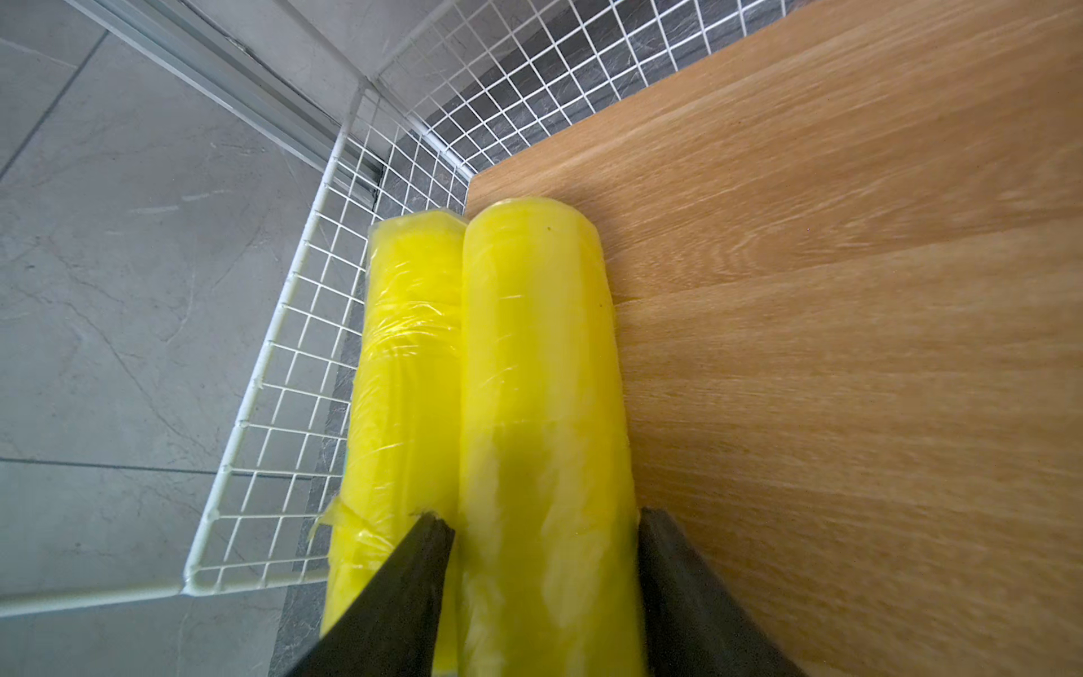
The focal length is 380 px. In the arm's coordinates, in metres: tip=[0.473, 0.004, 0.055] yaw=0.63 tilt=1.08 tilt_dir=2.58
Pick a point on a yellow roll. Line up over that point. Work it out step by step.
Yellow roll: pixel (539, 380)
Going straight down, the gripper lands at: (540, 538)
Offset right in the image: about 0.010 m
Offset up in the image: about 0.032 m
Image right, in the arm's axes = (cos(yaw), sin(yaw)) = (cos(0.63), sin(0.63)) = (0.808, 0.589)
Image up, in the arm's axes = (-sin(yaw), cos(yaw)) = (-0.589, 0.808)
Move = offset right * image right + offset up * image up = 0.010 * (0.808, 0.589) + 0.032 * (-0.589, 0.808) = (-0.011, 0.032) m
Target = tip + move = (0.473, 0.004) + (-0.011, 0.032) = (0.462, 0.036) m
Distance to move = sqrt((-0.011)^2 + 0.032^2) = 0.034 m
Already lined up (within 0.02 m)? 0.034 >= 0.02, so no
